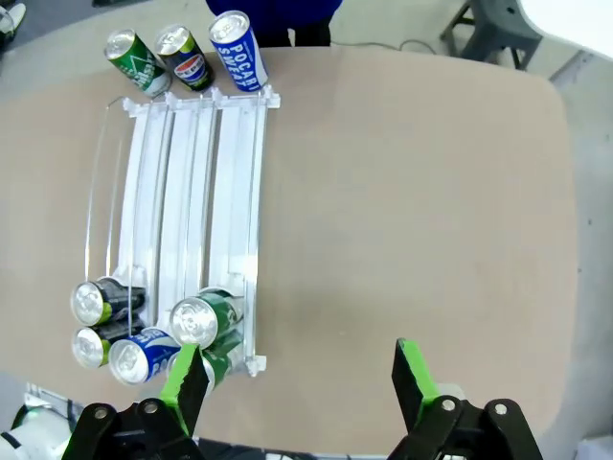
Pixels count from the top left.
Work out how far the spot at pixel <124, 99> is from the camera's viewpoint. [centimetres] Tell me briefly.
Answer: 49.3 centimetres, roughly.
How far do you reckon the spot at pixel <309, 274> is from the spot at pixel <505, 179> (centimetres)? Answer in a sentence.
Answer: It comes to 31.2 centimetres.
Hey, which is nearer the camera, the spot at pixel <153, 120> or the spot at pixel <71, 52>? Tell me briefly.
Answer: The spot at pixel <153, 120>, it seems.
